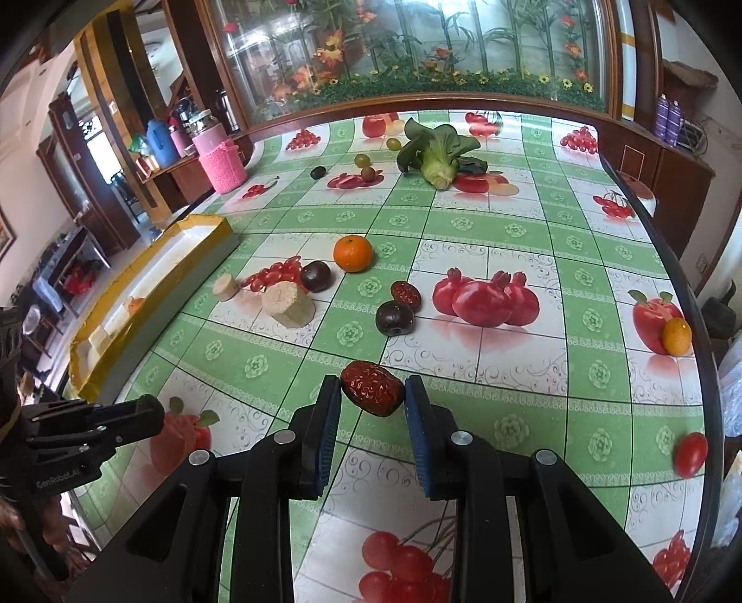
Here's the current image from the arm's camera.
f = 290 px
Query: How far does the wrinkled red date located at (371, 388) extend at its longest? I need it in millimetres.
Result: 29
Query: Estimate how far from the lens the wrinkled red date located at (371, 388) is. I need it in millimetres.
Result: 115
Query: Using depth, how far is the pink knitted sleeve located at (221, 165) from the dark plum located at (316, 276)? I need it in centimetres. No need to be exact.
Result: 41
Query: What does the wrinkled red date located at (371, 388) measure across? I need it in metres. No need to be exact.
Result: 0.02
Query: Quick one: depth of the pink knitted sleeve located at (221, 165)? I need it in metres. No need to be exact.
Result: 0.46
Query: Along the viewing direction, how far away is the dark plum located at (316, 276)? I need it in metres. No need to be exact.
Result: 0.24
